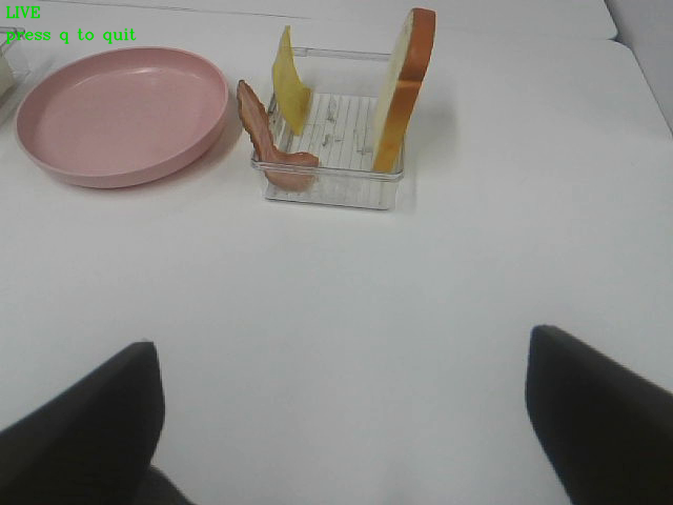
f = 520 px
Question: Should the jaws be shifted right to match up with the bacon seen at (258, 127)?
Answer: No.

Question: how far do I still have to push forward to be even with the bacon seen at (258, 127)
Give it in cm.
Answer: Around 35.8 cm.

